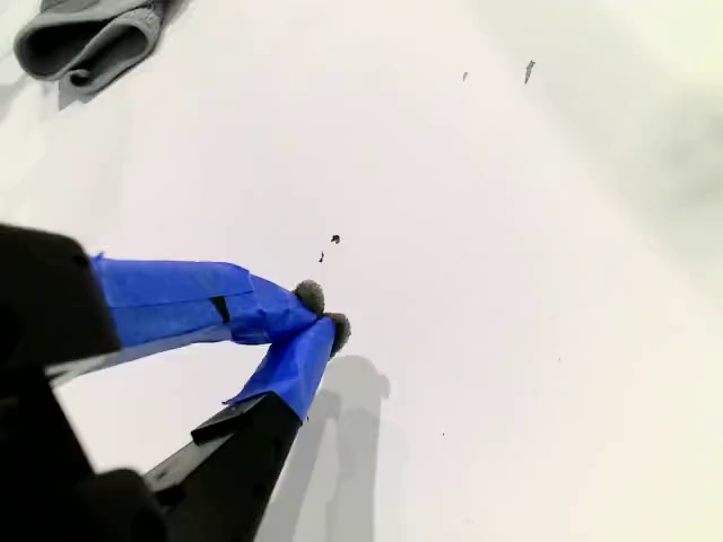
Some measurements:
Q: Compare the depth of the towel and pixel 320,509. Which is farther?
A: the towel
